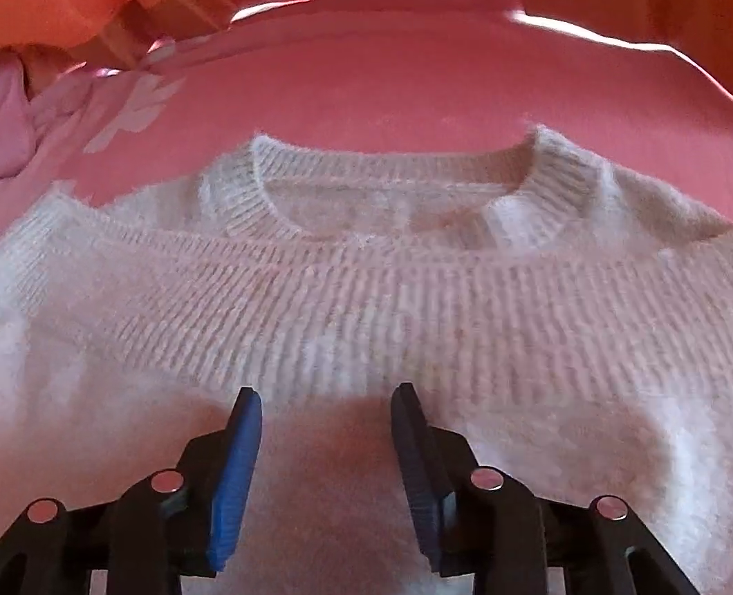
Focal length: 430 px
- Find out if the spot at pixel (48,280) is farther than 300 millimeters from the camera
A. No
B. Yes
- A. No
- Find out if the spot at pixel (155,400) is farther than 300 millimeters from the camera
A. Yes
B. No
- B. No
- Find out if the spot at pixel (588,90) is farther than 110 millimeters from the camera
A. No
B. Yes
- B. Yes
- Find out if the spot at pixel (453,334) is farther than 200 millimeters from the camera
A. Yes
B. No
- B. No
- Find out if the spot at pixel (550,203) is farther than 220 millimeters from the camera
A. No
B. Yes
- A. No
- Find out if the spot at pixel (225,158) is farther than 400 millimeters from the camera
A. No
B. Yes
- A. No
